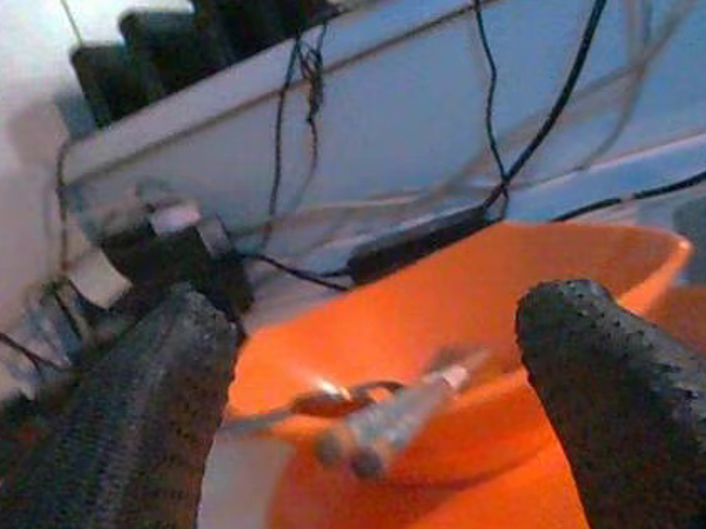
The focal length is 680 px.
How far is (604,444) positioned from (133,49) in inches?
30.24

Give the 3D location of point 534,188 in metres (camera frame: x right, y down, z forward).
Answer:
(0.160, -0.067, 0.608)

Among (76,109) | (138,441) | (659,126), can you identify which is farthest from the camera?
(76,109)

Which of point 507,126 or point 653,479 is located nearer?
point 653,479

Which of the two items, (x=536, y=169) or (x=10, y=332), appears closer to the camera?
(x=536, y=169)

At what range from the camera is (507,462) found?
25.2 centimetres

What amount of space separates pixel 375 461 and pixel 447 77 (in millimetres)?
497

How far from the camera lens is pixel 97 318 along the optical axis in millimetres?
641

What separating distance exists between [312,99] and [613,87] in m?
0.25

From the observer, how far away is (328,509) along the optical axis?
0.840 feet

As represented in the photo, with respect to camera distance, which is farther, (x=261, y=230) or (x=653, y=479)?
(x=261, y=230)

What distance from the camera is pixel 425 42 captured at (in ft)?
1.93

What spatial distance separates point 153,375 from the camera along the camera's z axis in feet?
0.26

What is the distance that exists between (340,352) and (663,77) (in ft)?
1.23

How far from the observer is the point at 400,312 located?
1.199 ft

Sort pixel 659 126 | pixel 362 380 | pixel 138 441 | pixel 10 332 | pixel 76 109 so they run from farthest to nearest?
pixel 76 109
pixel 10 332
pixel 659 126
pixel 362 380
pixel 138 441

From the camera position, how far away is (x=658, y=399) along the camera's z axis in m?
0.07

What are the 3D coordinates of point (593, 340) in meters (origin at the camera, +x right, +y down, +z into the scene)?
(0.030, 0.010, 0.086)

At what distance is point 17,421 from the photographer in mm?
495

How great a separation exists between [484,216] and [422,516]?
39.2 centimetres

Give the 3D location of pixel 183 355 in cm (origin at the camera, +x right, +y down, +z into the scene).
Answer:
(-2.2, 1.2, 8.8)

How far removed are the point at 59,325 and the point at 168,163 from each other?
21.7 centimetres

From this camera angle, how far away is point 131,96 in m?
0.80
